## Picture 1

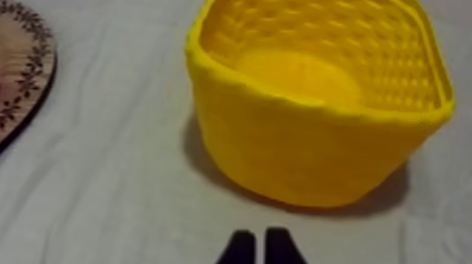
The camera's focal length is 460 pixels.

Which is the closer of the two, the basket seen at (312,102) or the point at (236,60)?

Closer: the basket seen at (312,102)

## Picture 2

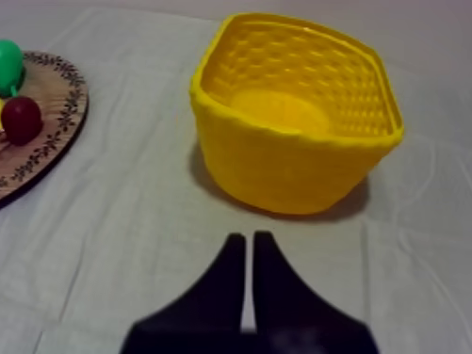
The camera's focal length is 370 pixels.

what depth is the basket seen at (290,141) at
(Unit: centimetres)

Around 25.1 centimeters.

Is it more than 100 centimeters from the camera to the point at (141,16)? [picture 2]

No.

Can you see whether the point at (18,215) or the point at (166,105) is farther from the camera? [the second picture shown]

The point at (166,105) is the more distant one.

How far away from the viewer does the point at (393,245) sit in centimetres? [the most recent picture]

Roughly 32.5 centimeters from the viewpoint.

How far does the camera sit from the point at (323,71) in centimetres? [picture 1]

About 45.2 centimeters.

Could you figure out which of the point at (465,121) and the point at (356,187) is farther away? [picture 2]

The point at (465,121), it's more distant.

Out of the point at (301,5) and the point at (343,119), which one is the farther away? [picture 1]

The point at (301,5) is further.

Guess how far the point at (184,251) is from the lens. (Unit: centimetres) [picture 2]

I'd estimate 29.6 centimeters.

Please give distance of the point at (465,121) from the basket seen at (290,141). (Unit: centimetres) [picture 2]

42.8 centimeters or so.

